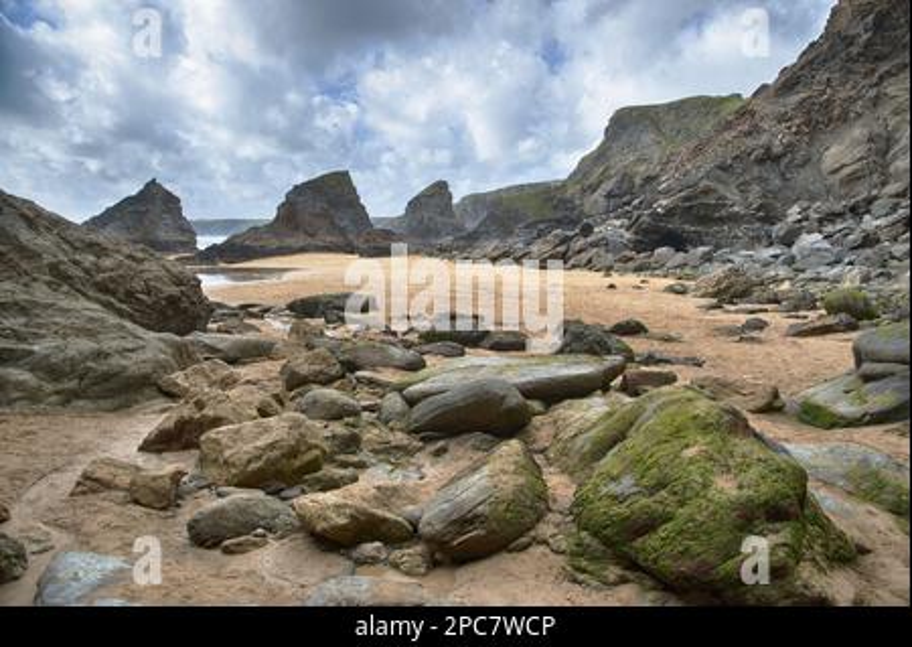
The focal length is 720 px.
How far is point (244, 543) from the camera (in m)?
5.605
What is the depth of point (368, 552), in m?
5.422
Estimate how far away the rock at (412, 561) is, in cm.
527.7
